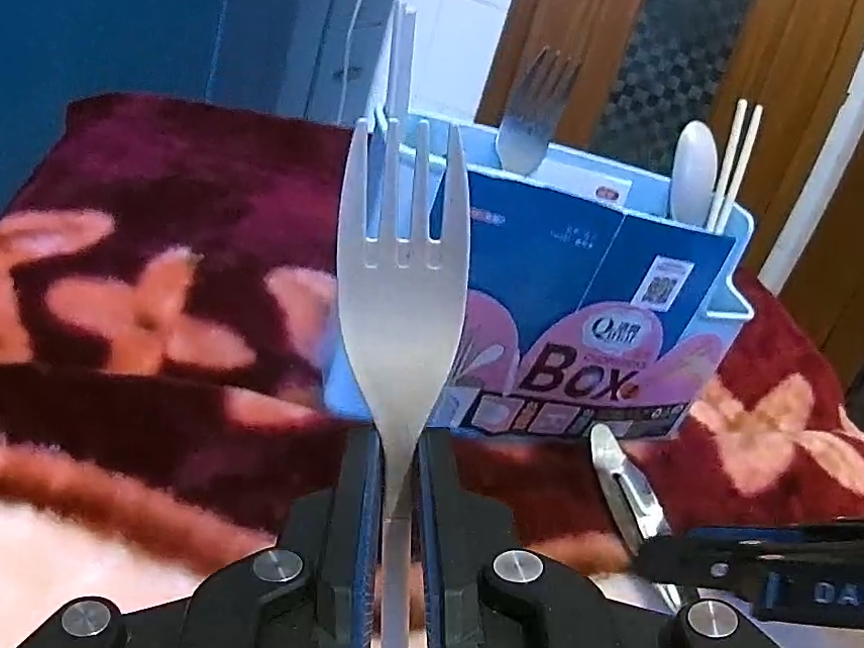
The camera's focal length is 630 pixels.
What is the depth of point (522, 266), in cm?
21.7
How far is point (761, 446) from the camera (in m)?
0.30
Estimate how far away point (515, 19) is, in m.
1.42
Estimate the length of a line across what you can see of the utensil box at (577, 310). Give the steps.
Actual size ~ 13.0 cm
Endpoints: (576, 437), (579, 151)
Size in pixels = sqrt((579 - 576)**2 + (437 - 151)**2) = 286 px
